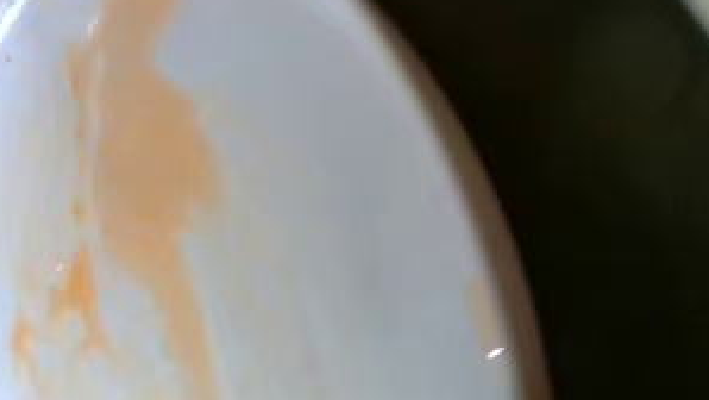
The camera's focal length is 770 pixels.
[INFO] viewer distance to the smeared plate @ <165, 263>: 144 mm
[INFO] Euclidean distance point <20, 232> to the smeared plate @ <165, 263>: 42 mm
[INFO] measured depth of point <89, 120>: 151 mm
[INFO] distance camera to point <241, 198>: 129 mm
